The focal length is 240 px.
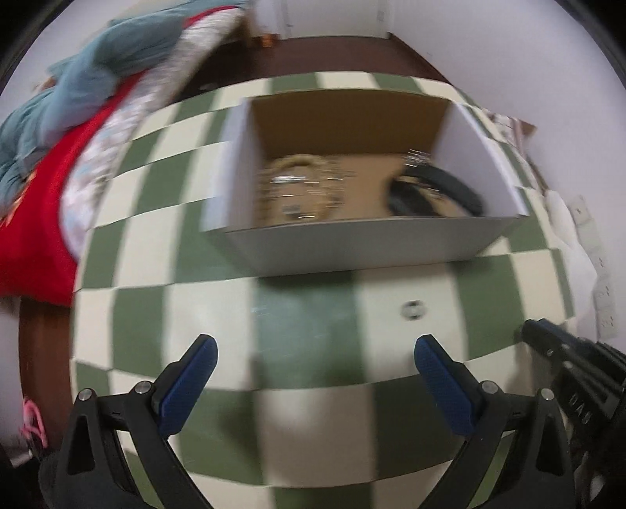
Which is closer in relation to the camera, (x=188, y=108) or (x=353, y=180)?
(x=353, y=180)

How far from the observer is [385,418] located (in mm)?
137

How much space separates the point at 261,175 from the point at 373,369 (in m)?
0.181

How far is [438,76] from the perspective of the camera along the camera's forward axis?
0.989 meters

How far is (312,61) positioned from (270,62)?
286mm

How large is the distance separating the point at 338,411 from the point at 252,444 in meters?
0.067

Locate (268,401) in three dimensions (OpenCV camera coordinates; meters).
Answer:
(-0.032, 0.093, 0.145)

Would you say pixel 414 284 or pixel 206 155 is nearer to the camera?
pixel 414 284

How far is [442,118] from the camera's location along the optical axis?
0.166 metres

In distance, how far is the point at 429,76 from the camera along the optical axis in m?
1.071

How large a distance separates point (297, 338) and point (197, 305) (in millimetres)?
83

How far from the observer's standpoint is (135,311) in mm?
170

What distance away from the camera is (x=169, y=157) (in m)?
0.233

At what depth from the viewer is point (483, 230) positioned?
0.396ft

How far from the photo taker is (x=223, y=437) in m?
0.134

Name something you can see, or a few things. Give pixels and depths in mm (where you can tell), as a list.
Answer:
- white cardboard box [352, 243]: 130 mm
- bead bracelet [297, 183]

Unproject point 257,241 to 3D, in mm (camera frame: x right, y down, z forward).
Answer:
(-29, -12, 120)

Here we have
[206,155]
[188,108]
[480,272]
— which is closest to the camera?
[480,272]
